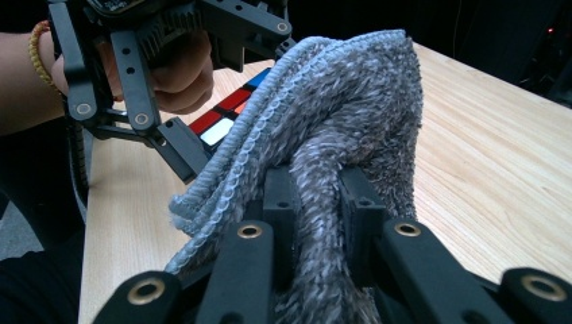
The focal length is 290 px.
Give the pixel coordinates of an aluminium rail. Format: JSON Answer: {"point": null}
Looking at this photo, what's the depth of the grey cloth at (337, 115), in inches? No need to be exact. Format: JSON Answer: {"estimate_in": 4}
